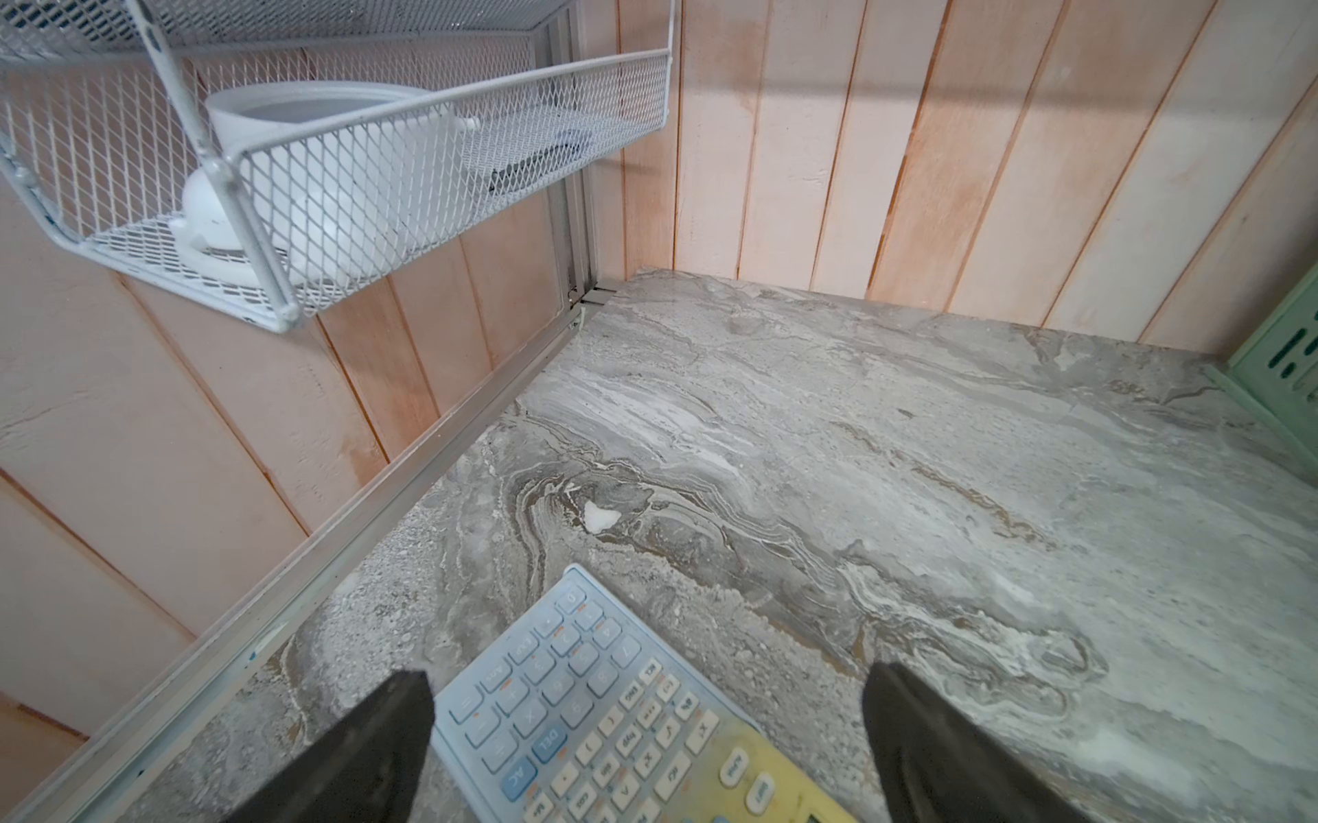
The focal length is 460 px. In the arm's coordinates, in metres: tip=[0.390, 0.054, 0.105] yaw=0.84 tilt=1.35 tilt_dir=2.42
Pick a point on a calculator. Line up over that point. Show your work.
Calculator: pixel (613, 719)
Spot straight below the gripper: (651, 801)
Offset right in the picture ≈ -0.014 m
Offset up in the picture ≈ 0.022 m
Picture right, in the arm's axes = (cos(yaw), sin(yaw)) = (cos(0.84), sin(0.84)) = (0.667, 0.745)
Picture up, in the arm's axes = (-sin(yaw), cos(yaw)) = (-0.745, 0.667)
Move = offset right × picture right + offset up × picture up = -0.014 × (0.667, 0.745) + 0.022 × (-0.745, 0.667) = (-0.026, 0.004) m
Target = tip + move = (0.390, 0.054) + (-0.026, 0.004) = (0.364, 0.058) m
Length of the move = √((-0.026)² + 0.004²) = 0.026 m
Lined up already (within 0.02 m)? 0.026 ≥ 0.02, so no
